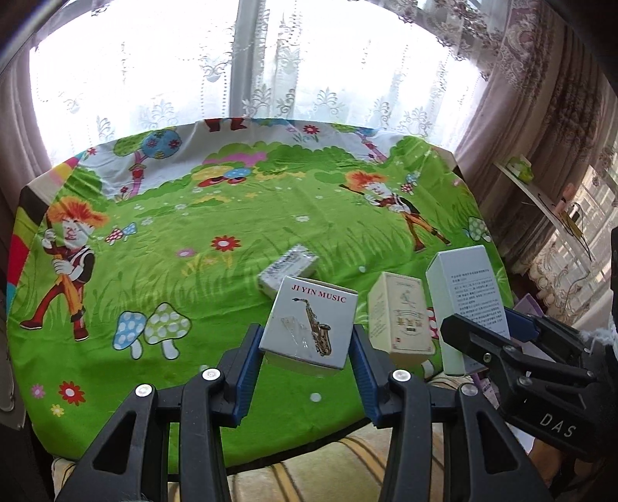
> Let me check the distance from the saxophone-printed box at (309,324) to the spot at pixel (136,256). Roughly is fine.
0.30 m
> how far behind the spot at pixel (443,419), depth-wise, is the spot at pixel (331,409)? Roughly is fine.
0.14 m
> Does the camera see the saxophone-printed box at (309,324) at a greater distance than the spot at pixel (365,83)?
No
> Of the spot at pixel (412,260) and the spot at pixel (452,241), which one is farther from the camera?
The spot at pixel (452,241)
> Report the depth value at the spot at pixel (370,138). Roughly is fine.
0.61 m
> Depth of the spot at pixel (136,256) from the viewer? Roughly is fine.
0.28 m
